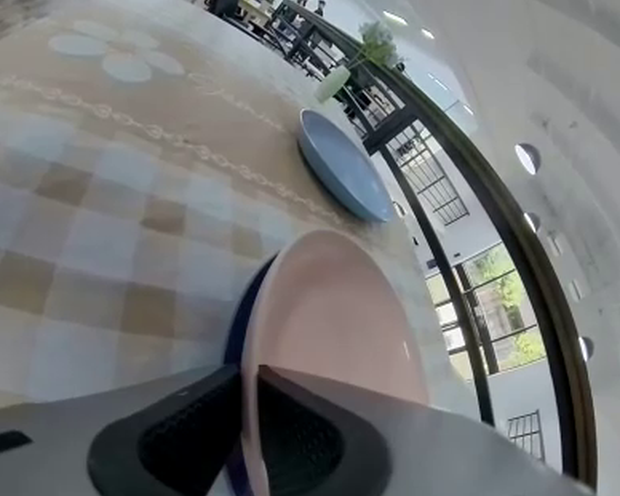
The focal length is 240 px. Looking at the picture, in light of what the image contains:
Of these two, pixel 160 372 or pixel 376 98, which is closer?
pixel 160 372

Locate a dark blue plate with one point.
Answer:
(246, 308)

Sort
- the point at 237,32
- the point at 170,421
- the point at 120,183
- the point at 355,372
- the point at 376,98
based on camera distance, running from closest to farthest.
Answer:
1. the point at 170,421
2. the point at 120,183
3. the point at 355,372
4. the point at 237,32
5. the point at 376,98

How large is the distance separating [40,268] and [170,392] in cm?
10.0

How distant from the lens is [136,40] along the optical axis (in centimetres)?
22.1

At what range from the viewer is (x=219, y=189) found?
207mm

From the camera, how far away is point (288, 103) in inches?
19.04

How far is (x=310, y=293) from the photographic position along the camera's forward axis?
19.3cm

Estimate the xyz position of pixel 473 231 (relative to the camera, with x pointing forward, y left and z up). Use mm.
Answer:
(6230, -4446, 438)

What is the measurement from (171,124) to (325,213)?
0.22 meters

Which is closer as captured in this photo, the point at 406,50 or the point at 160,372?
the point at 160,372

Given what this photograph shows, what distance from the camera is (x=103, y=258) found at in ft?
0.35

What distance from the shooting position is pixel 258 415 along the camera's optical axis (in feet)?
0.31

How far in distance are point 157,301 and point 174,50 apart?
1.303 ft

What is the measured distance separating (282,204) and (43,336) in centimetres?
24.2

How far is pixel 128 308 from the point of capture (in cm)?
10.8

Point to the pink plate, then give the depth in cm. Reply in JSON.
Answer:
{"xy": [334, 320], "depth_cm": 20.9}

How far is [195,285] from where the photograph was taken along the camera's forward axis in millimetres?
148

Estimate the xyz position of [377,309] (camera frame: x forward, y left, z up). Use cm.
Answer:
(24.4, -6.9, -6.1)
